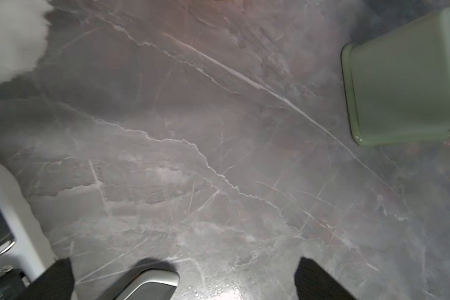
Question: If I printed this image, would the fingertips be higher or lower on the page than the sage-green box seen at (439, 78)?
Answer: lower

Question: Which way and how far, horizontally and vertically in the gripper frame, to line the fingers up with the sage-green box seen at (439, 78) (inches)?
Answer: 10 right, then 1 up

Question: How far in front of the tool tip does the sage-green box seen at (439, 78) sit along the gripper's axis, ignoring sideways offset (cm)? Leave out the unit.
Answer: 17

